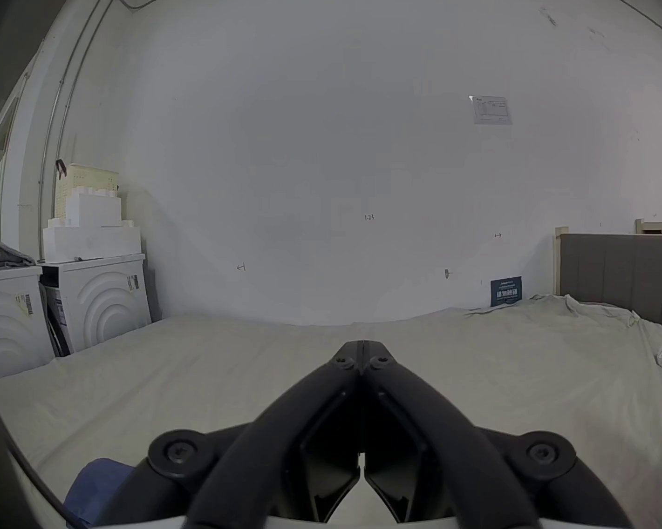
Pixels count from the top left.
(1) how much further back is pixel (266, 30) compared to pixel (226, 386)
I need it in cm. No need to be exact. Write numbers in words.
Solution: forty-five centimetres
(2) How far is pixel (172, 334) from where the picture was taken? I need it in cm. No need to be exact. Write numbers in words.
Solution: one hundred one centimetres
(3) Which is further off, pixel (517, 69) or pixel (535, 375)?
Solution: pixel (517, 69)
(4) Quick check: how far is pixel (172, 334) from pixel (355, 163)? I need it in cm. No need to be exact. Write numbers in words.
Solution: one hundred eleven centimetres
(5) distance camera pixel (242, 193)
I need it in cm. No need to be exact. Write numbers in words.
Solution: one hundred twenty-four centimetres
